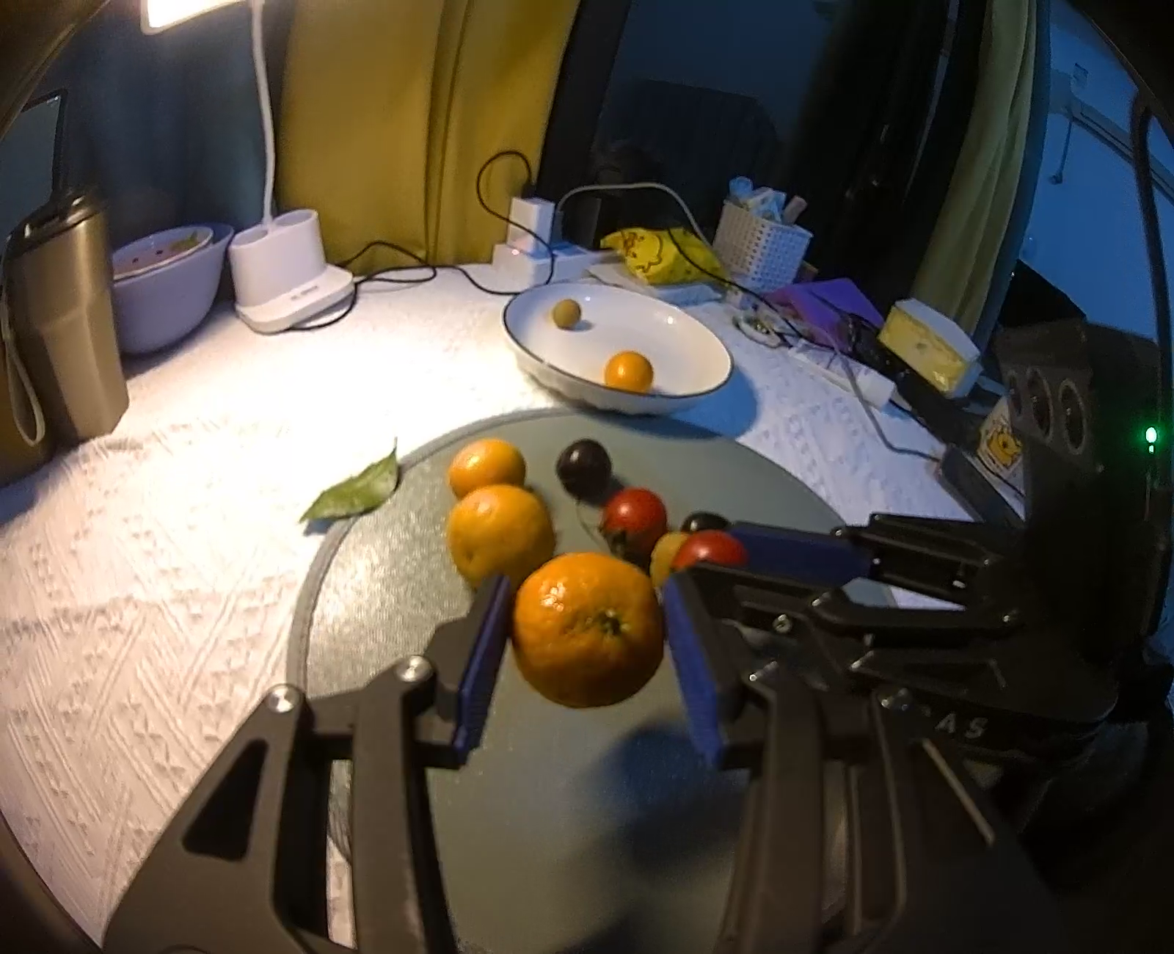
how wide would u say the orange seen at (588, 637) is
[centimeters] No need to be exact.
4 centimeters
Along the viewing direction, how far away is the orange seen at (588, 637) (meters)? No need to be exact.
0.10 meters
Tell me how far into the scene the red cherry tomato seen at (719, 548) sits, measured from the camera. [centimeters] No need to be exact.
15 centimeters
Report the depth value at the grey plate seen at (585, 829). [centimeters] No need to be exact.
12 centimeters
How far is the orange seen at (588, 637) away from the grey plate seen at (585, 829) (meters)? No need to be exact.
0.09 meters
